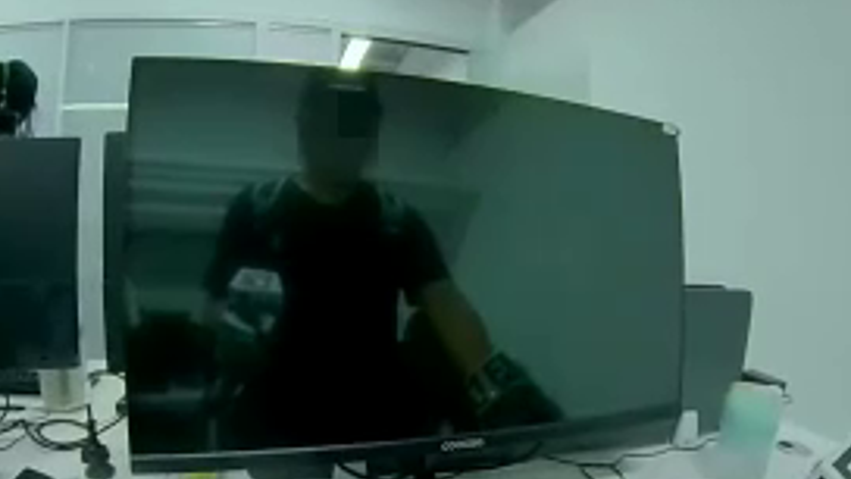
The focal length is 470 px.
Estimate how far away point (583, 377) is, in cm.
49.5
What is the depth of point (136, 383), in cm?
38.2
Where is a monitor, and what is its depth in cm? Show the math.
Location: (398, 273)
Edges: (395, 470), (404, 79)
Apparent size = sqrt((404 - 395)^2 + (470 - 79)^2) = 391 px
Physical size ≈ 37.8 cm
Depth = focal length * physical size / apparent size = 470 * 37.8 / 391 = 45.4 cm
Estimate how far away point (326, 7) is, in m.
2.805
